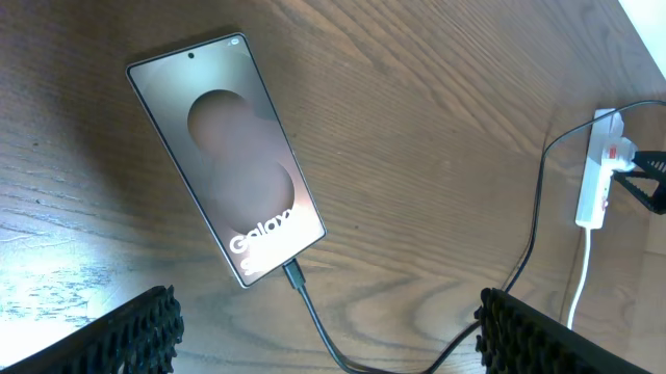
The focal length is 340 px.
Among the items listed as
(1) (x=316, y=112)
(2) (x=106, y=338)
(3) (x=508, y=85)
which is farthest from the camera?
(3) (x=508, y=85)

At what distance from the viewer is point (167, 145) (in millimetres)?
209

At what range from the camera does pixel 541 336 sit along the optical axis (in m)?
0.068

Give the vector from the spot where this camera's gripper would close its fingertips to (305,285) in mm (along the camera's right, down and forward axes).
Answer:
(-25, 48, 187)

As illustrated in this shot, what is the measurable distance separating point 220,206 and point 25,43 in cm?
13.2

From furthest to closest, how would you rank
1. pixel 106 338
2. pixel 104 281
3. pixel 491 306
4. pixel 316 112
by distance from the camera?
pixel 316 112, pixel 104 281, pixel 491 306, pixel 106 338

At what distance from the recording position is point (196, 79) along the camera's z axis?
214mm

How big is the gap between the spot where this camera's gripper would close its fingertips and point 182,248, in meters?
0.165

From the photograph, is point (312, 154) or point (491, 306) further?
point (312, 154)

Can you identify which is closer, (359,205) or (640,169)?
(359,205)

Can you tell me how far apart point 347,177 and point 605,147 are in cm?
51.3

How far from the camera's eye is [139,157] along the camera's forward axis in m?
0.206

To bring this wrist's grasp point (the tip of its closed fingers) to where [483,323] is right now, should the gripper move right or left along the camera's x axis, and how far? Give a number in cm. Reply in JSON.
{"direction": "right", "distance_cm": 4.3}

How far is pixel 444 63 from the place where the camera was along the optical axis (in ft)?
1.168

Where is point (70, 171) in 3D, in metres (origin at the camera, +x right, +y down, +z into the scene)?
(-0.149, -0.009, 0.188)

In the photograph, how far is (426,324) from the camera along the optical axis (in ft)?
1.232

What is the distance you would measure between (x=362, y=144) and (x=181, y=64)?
0.157m

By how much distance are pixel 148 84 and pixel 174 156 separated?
45mm

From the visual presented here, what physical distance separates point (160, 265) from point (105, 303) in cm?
3.6

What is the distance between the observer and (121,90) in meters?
0.198

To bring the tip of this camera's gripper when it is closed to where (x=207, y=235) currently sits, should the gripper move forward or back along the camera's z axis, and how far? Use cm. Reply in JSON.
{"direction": "forward", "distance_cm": 13.8}

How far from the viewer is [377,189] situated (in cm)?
31.7

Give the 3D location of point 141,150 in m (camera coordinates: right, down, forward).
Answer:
(-0.120, -0.023, 0.206)

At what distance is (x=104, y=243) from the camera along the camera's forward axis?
7.86 inches

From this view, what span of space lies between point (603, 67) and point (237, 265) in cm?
70.7

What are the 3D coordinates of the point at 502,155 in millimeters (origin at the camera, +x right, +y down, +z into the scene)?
(214, -42, 433)

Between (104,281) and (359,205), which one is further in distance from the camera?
(359,205)
